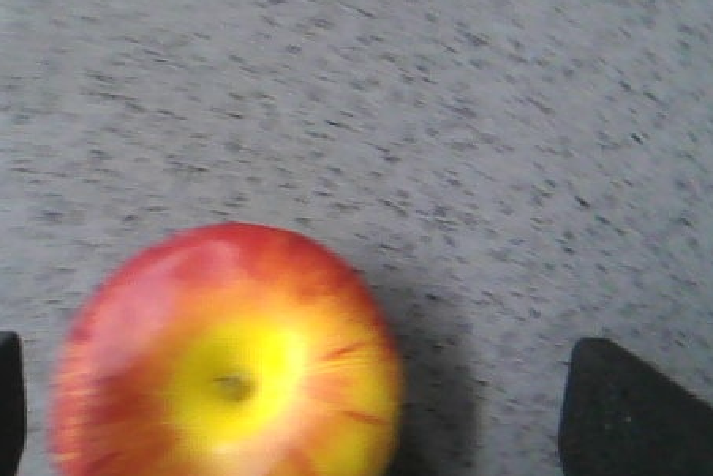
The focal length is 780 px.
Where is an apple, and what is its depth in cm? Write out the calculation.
Position in the image: (226, 411)
Endpoints: (57, 374), (397, 423)
Apparent size = sqrt((397 - 57)**2 + (423 - 374)**2) = 344 px
True size ~ 6.7 cm
Depth = focal length * true size / apparent size = 780 * 6.7 / 344 = 15.2 cm
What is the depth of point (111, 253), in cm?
21.8
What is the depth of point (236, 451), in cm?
14.8
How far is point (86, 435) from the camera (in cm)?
14.6
